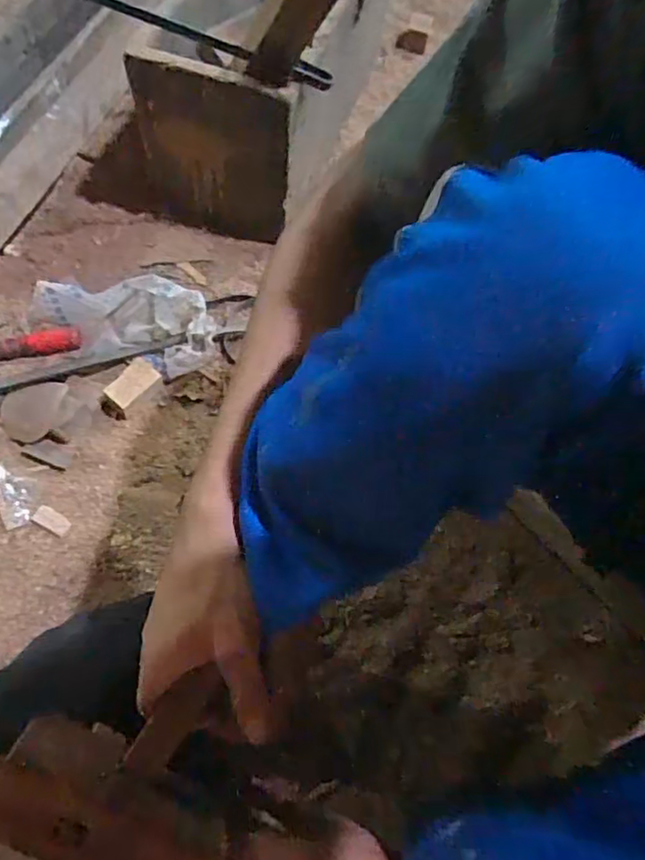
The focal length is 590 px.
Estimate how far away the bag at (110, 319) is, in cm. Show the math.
Edges: (29, 320), (207, 308)
True size ≈ 20.2 cm
Size in pixels = √((207 - 29)² + (320 - 308)²) = 178 px
Depth = focal length × true size / size in pixels = 590 × 20.2 / 178 = 67.0 cm
